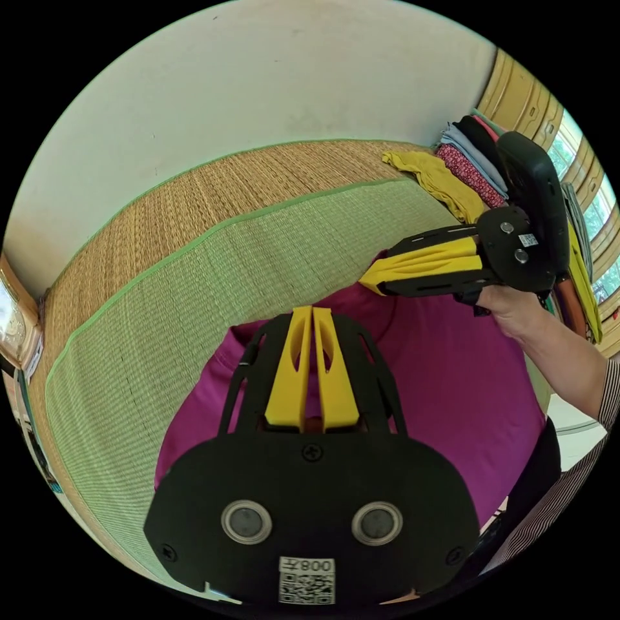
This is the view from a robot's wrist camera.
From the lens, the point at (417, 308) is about 10.0 inches away.
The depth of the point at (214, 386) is 7.1 inches.
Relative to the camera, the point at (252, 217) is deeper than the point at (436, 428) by 3.5 inches.
